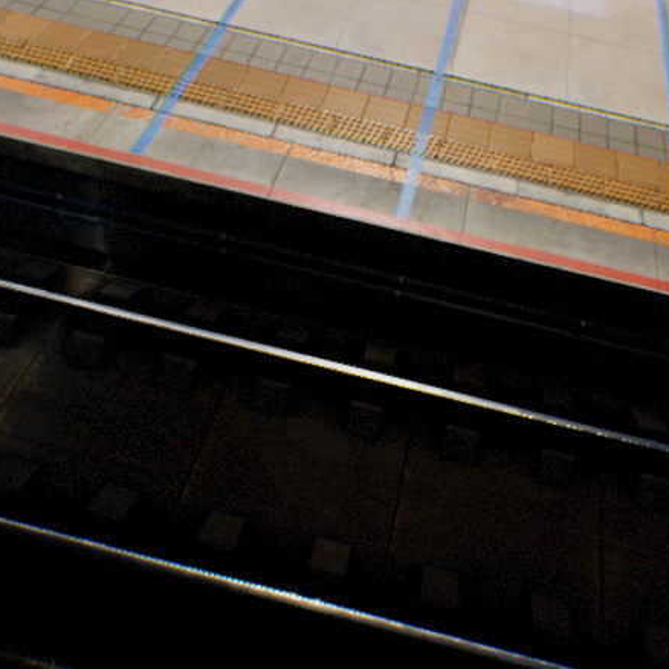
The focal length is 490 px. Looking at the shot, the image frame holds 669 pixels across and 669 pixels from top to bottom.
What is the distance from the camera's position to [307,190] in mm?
5004

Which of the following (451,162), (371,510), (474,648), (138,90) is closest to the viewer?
(474,648)

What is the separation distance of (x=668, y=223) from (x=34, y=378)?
22.6 ft

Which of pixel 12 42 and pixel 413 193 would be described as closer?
pixel 413 193

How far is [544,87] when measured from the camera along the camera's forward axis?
226 inches

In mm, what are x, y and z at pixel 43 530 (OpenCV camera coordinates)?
(-2364, 1588, 4485)

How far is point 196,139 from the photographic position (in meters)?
5.28

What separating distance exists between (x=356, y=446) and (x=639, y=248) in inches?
141

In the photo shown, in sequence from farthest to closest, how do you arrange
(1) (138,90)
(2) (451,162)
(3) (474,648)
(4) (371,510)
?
(1) (138,90), (2) (451,162), (4) (371,510), (3) (474,648)

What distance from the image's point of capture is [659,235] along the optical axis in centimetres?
480

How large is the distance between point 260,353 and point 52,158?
303 cm

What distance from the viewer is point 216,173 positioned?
508 centimetres

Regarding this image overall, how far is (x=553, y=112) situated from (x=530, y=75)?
0.68 m

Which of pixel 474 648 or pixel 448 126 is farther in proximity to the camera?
pixel 448 126

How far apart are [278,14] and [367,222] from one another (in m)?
3.60

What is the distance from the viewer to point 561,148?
209 inches

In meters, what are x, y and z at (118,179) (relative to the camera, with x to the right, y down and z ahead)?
(-2.28, -1.68, 5.37)

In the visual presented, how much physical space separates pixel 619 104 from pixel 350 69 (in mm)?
3447

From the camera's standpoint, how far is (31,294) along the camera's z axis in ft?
17.9

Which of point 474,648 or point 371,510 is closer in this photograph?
point 474,648

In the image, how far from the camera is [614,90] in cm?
575

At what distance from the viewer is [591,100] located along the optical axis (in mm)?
5660

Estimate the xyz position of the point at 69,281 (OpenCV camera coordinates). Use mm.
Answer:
(-3006, -638, 5938)
